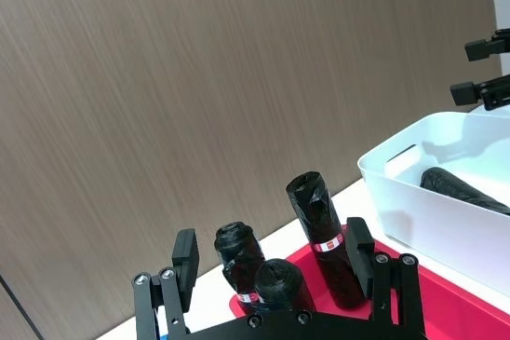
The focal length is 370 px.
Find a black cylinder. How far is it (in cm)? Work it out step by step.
Position in the image: (307, 190)
Edges: (301, 175), (353, 307)
Span in the image = sqrt((353 - 301)^2 + (307 - 175)^2) = 142 px
Real span ≈ 16.0 cm
Depth = focal length * real span / span in the image = 370 * 16.0 / 142 = 41.7 cm
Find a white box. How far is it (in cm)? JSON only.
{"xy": [502, 155], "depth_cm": 51.7}
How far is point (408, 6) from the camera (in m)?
0.674
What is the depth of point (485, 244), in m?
0.370
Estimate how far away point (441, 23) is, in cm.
71.6
